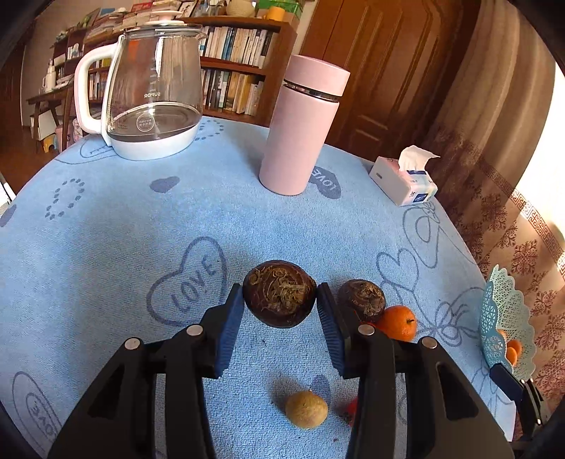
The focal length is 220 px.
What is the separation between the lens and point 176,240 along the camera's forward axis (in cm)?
17.1

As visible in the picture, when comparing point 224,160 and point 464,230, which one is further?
point 464,230

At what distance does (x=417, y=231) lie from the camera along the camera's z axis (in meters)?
0.290

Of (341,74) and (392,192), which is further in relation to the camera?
(392,192)

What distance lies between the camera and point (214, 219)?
199mm

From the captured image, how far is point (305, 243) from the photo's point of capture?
212 mm

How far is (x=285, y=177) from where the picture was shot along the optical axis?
245 millimetres

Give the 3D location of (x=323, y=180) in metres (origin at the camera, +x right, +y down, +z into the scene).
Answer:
(0.064, -0.077, 0.310)

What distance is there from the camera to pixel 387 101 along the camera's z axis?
2.983 feet

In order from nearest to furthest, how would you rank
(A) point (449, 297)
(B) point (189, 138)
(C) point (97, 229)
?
(C) point (97, 229) < (A) point (449, 297) < (B) point (189, 138)

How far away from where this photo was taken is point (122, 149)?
21.3 cm

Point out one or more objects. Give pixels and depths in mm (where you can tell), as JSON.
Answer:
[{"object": "pink tumbler", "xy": [299, 126], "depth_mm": 200}, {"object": "orange", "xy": [397, 323], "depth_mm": 143}, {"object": "yellowish longan", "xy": [306, 409], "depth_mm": 94}, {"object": "table", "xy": [105, 229], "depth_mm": 151}, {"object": "basket", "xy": [504, 317]}, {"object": "tissue box", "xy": [402, 179], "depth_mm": 312}]

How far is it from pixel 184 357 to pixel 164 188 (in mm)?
195

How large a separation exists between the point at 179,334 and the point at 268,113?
1.167 metres

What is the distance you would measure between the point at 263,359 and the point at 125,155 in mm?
283

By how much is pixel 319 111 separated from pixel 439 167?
86.2 centimetres

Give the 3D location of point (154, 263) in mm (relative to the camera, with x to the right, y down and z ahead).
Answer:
(-100, 24, 151)

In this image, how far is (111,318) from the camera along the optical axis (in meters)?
0.110
